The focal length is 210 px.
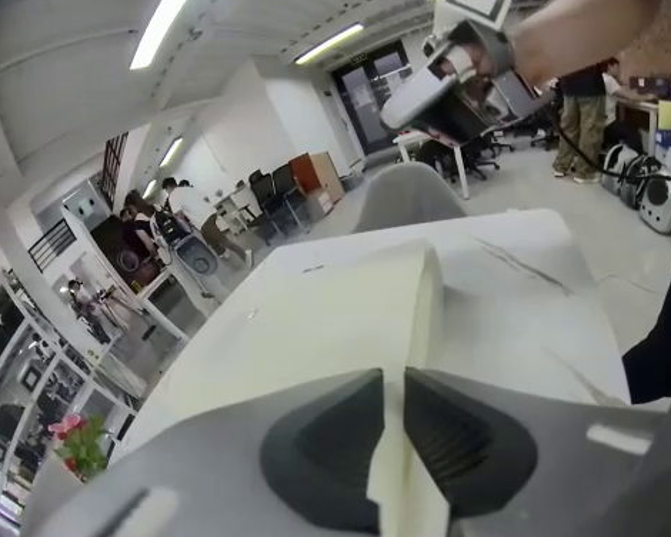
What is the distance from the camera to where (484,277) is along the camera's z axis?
8.91 inches

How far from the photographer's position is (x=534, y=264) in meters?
0.193

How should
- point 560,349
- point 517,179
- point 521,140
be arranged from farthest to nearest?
point 521,140, point 517,179, point 560,349

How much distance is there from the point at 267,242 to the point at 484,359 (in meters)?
3.879

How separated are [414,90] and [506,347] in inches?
10.28

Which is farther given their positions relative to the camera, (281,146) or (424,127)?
(281,146)

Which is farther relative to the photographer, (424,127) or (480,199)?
(480,199)

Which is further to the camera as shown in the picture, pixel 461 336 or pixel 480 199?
pixel 480 199

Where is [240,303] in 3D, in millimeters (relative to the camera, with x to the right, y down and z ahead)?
(-228, 82, 508)

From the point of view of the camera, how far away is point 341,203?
3.704 m

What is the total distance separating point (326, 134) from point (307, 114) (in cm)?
58.3

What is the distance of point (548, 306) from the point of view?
152 millimetres

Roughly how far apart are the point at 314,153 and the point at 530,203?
11.693ft

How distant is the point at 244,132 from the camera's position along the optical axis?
3486 mm

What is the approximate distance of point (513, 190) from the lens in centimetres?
164.9

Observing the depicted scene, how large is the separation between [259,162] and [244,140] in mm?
483

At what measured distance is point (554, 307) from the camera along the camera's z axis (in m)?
0.146

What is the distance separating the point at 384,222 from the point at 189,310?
10.708ft

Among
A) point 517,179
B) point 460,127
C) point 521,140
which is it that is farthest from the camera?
point 521,140

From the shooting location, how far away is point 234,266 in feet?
11.940

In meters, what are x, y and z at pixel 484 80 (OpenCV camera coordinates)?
(0.139, -0.194, 0.139)

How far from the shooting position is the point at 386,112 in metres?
0.175

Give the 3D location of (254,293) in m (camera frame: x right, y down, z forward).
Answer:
(-0.192, 0.059, 0.510)
